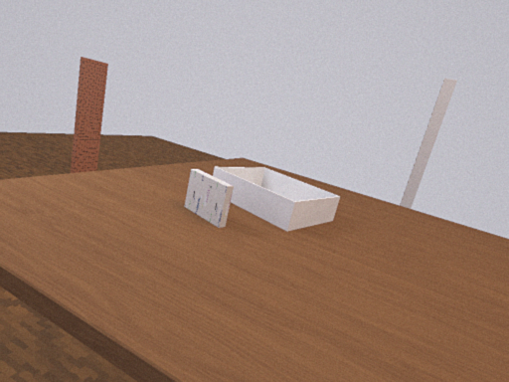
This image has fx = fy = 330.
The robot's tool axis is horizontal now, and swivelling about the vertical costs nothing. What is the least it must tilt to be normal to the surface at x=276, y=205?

about 0 deg

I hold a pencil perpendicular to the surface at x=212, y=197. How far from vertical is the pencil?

about 90 deg

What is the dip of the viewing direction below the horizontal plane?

about 14 deg

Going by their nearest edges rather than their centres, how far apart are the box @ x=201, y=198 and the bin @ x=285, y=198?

about 4.9 inches

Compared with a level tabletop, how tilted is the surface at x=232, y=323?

about 0 deg

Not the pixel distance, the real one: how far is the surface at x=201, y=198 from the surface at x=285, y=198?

about 7.1 inches

